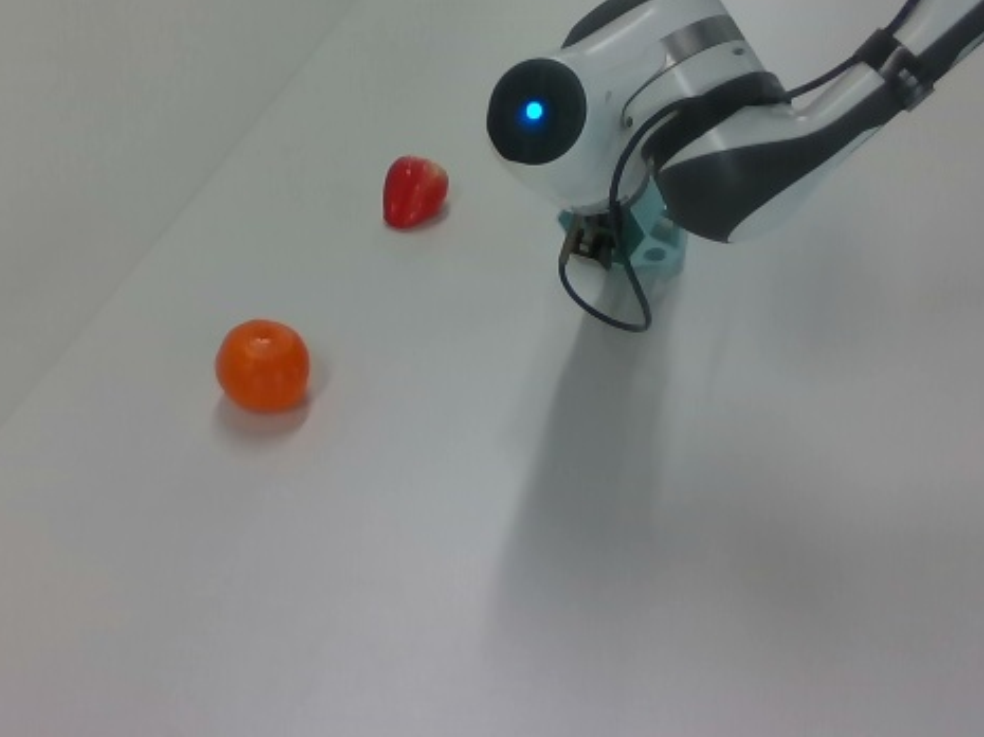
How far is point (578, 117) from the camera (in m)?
0.80
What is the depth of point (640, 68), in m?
0.81
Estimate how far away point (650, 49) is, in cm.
81.7
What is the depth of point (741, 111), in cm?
80.2
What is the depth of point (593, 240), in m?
1.04
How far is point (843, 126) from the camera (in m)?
0.79
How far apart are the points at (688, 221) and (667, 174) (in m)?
0.03
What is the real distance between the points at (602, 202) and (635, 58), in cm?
14.2
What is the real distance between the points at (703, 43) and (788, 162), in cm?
9.3
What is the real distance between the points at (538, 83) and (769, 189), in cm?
15.6
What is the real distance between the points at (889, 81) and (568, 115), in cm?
19.2
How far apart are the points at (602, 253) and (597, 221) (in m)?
0.03
